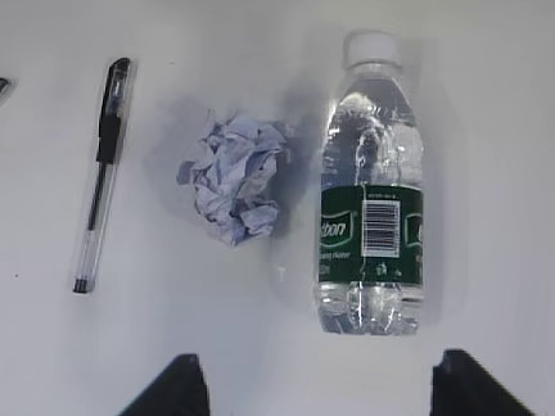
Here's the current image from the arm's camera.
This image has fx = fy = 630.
(1) right of the claw: the waste paper near (x=237, y=179)? True or false?
Solution: false
(2) how far in front of the tool tip is the waste paper near (x=237, y=179), along the approach
Reply in plain English.
Solution: The waste paper near (x=237, y=179): 0.226 metres.
